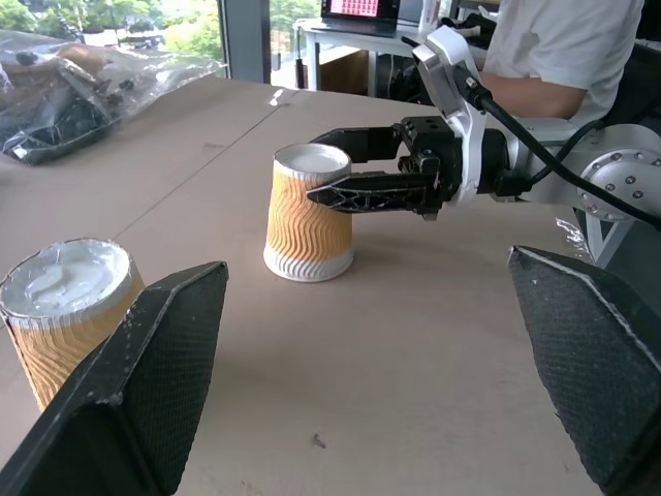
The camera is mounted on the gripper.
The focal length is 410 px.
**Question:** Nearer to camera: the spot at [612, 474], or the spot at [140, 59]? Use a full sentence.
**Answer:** Between the spot at [612, 474] and the spot at [140, 59], the one more in the foreground is the spot at [612, 474].

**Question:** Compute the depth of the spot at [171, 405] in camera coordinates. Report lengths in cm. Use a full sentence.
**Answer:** In this image, the depth of the spot at [171, 405] is roughly 6.9 centimeters.

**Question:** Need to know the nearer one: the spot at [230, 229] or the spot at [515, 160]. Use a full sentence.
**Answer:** Between the spot at [230, 229] and the spot at [515, 160], the one closer to the camera is the spot at [515, 160].

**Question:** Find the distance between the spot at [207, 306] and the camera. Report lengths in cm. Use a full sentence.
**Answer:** In camera coordinates, the spot at [207, 306] has a depth of 8.5 centimeters.

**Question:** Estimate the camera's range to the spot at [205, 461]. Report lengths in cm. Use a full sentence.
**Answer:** The camera depth at the spot at [205, 461] is 18.8 centimeters.

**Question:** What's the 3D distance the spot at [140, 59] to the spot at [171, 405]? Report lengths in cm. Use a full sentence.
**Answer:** The spot at [140, 59] and the spot at [171, 405] are 67.4 centimeters apart.

